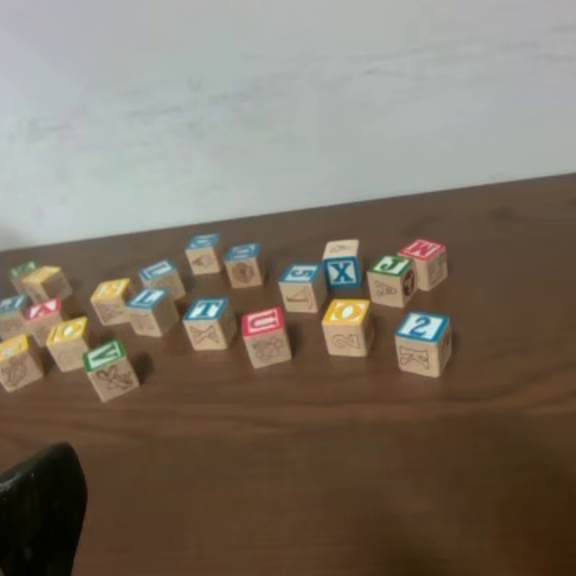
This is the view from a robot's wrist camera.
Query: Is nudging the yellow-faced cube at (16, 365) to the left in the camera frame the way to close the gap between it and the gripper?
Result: No
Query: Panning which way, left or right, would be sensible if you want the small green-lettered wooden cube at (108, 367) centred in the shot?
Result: Left
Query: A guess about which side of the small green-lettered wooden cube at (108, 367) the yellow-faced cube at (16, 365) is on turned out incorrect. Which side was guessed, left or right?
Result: Right
